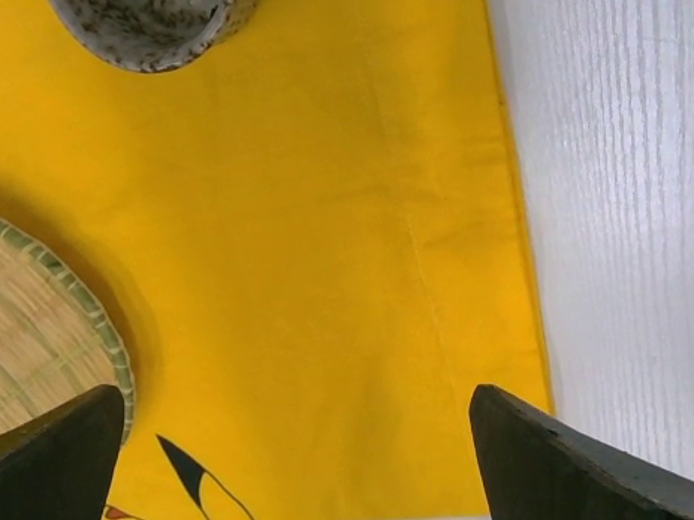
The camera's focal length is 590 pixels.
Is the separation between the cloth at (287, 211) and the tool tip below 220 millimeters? Yep.
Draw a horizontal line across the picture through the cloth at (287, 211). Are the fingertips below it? Yep.
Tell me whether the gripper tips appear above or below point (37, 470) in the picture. Above.
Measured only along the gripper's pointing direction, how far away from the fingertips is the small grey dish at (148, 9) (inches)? 5.9 inches.
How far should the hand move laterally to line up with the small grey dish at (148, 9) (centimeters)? Left: 5.7 centimeters.
